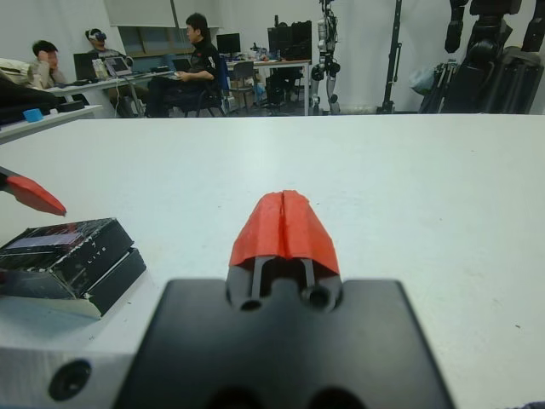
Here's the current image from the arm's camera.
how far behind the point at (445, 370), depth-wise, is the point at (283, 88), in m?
approx. 2.83 m

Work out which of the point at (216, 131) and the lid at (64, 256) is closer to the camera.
the lid at (64, 256)

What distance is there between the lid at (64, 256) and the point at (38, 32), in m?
approx. 3.27 m

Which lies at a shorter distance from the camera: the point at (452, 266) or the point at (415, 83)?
the point at (452, 266)

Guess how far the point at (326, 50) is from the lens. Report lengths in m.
approx. 2.11 m

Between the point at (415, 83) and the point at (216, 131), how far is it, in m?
approx. 2.17 m

